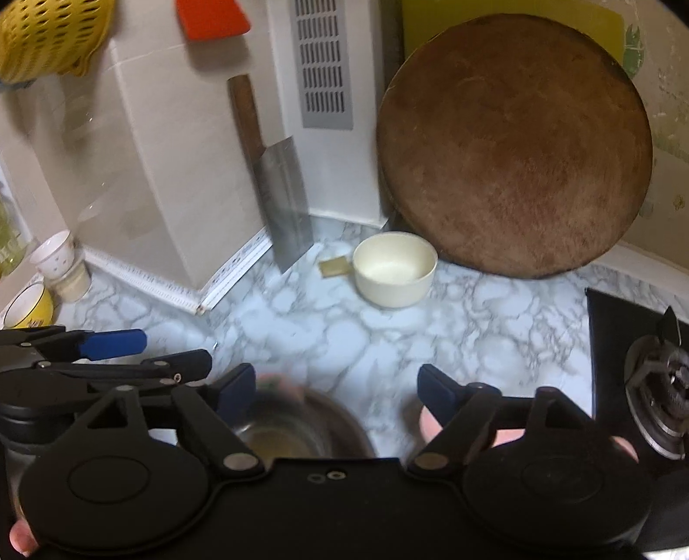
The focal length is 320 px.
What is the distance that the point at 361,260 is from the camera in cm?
44.4

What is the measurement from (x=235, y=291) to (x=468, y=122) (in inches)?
14.06

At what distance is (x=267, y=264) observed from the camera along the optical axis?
1.537 feet

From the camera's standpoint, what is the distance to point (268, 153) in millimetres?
392

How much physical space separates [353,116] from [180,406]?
403mm

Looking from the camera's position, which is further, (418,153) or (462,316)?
(462,316)

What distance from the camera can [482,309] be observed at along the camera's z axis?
0.410 metres

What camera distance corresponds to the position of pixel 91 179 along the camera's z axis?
320 mm

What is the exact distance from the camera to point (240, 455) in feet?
0.183

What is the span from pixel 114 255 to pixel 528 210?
0.628 metres

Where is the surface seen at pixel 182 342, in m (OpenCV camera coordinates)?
(-0.221, 0.084, 0.399)

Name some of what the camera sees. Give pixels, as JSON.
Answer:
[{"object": "gas stove", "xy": [656, 380]}, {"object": "steel bowl", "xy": [292, 435]}, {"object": "yellow bowl", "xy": [28, 305]}, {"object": "pink bear-shaped bowl", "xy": [505, 438]}]

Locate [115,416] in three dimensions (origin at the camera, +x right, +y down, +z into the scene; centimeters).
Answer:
(-6.2, 3.7, 6.6)

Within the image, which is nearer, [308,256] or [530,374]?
[530,374]

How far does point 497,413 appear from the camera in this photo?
0.250 ft

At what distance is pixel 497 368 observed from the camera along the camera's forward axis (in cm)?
33.9

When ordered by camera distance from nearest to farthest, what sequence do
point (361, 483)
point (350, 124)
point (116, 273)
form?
1. point (361, 483)
2. point (350, 124)
3. point (116, 273)

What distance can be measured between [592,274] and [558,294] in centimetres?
11.3
